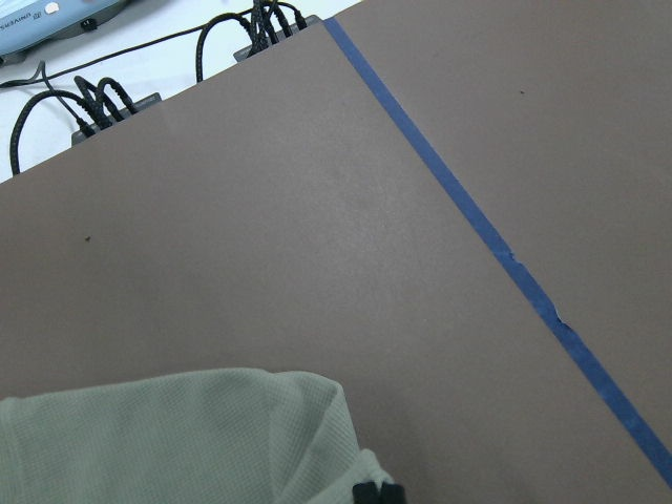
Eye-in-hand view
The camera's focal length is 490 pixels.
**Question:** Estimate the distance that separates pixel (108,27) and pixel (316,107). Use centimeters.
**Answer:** About 35.6 centimeters

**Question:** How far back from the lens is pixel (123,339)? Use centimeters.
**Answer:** About 28.1 centimeters

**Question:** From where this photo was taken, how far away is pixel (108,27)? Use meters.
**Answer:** About 0.545 meters

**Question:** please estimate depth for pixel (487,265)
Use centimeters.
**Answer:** About 27.1 centimeters

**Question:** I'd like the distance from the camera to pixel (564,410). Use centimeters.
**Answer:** About 23.6 centimeters

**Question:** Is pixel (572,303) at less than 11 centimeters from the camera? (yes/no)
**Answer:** No

